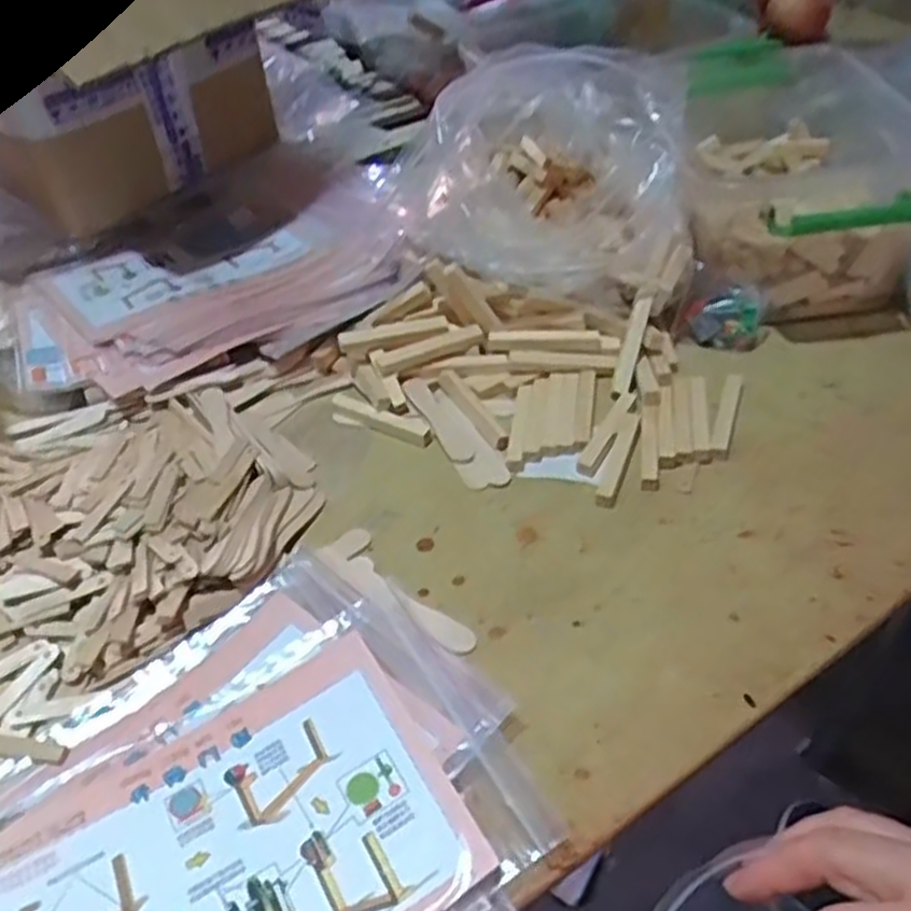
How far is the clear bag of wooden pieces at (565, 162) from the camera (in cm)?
60.1
